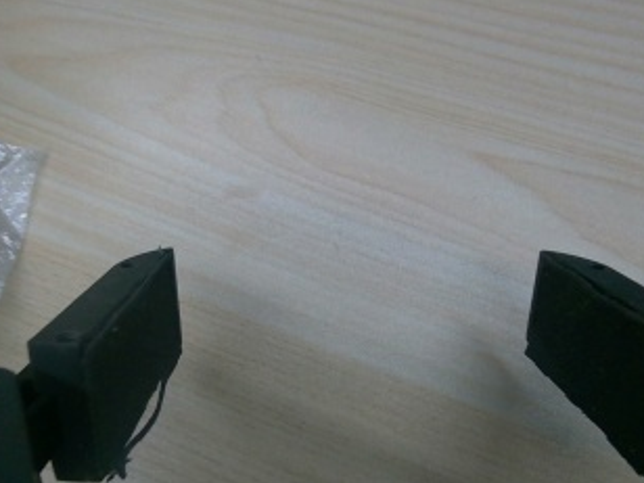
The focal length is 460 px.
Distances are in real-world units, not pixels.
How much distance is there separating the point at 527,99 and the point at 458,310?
77 mm

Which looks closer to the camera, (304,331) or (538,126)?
(304,331)

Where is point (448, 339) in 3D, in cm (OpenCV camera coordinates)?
(3.1, 2.4, 11.3)

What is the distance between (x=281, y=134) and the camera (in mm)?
140

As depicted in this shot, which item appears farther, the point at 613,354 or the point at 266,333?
the point at 266,333

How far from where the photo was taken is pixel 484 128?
141mm

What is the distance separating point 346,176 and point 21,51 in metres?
0.123

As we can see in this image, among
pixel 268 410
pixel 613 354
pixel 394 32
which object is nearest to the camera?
pixel 613 354

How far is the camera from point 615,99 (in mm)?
147

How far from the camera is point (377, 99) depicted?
0.479ft

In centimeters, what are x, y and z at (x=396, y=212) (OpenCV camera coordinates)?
(2.1, -0.8, 12.8)

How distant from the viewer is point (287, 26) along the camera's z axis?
0.526ft

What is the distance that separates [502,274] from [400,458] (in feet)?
0.176

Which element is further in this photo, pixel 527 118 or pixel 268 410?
pixel 527 118

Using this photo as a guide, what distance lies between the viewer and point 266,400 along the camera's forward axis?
0.106m

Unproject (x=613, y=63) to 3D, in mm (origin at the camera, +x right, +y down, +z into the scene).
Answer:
(98, -60, 153)

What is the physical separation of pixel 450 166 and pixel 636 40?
8.8cm

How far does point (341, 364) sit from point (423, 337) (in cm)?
2.1

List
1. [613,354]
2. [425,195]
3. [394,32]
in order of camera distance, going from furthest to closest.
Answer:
[394,32] → [425,195] → [613,354]

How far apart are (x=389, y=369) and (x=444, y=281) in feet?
0.090

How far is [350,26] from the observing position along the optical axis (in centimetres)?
16.1

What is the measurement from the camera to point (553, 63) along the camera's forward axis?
0.153m

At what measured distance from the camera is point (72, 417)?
62mm
